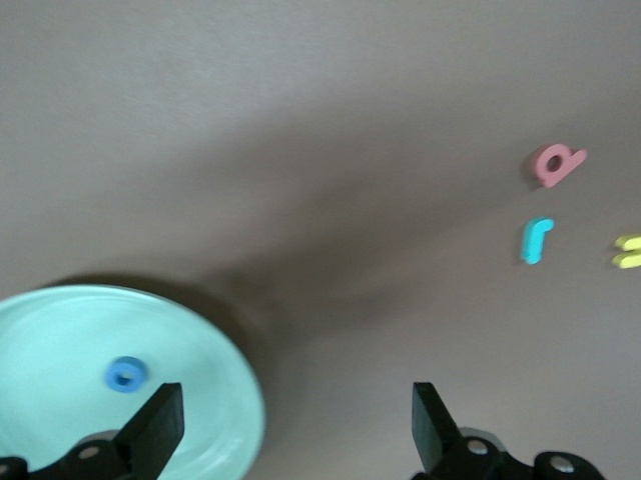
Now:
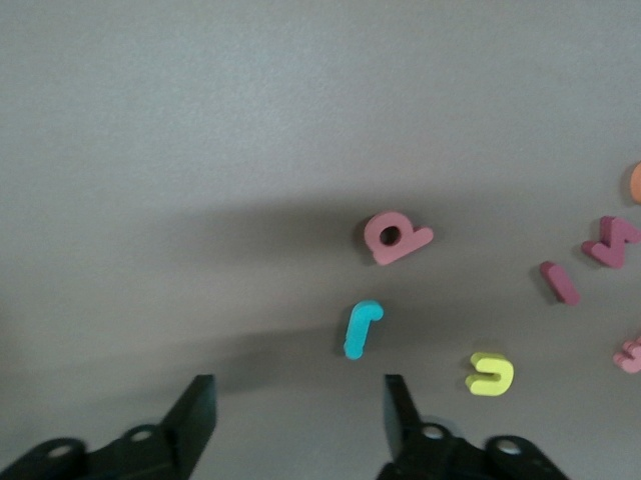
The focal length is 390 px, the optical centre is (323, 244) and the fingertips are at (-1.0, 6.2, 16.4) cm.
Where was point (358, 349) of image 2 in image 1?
[536, 256]
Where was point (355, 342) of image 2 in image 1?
[533, 251]
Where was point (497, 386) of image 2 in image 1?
[639, 257]
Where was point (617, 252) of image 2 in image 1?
out of view
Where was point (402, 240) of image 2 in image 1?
[563, 164]
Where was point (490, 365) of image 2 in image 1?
[635, 243]
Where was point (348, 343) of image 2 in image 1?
[528, 253]
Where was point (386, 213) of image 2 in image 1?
[549, 146]
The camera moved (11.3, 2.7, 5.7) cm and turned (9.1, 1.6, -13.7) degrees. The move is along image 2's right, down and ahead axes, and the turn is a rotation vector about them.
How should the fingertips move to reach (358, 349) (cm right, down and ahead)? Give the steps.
In image 1: (536, 256)
Lens distortion: small
Without the rotation = (536, 256) rotated by (-9.1, -1.6, 13.7) degrees = (511, 368)
Disparity in x = 511 − 358 = 153 px
Pixels from centre = 511 − 323 = 188 px
Depth = (focal length × move right − pixels from centre × move ahead) ÷ disparity = (390 × 11.3 − 188 × 5.7) ÷ 153 = (4407 − 1071.6) ÷ 153 = 3335.4 ÷ 153 = 21.8 cm
Right of the camera = (x − centre x) × depth ÷ focal length = (358 − 323) × 21.8 ÷ 390 = 2.0 cm
Down from the camera = (y − centre y) × depth ÷ focal length = (349 − 244) × 21.8 ÷ 390 = 5.9 cm
From the fingertips = (right, down, depth) − fingertips = (2.0, 5.9, 21.8) − (-1.0, 6.2, 16.4) = (3.0, -0.3, 5.4) cm
Would closing now pinch that exact spot? no
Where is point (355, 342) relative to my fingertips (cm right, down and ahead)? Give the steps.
In image 1: (533, 251)
Lens distortion: small
Without the rotation = (533, 251) rotated by (-9.1, -1.6, 13.7) degrees = (509, 362)
Disparity in x = 509 − 355 = 154 px
Pixels from centre = 509 − 323 = 186 px
Depth = (focal length × move right − pixels from centre × move ahead) ÷ disparity = (390 × 11.3 − 186 × 5.7) ÷ 154 = (4407 − 1060.2) ÷ 154 = 3346.8 ÷ 154 = 21.7 cm
Right of the camera = (x − centre x) × depth ÷ focal length = (355 − 323) × 21.7 ÷ 390 = 1.8 cm
Down from the camera = (y − centre y) × depth ÷ focal length = (342 − 244) × 21.7 ÷ 390 = 5.5 cm
From the fingertips = (right, down, depth) − fingertips = (1.8, 5.5, 21.7) − (-1.0, 6.2, 16.4) = (2.8, -0.7, 5.3) cm
Would closing now pinch that exact spot? no
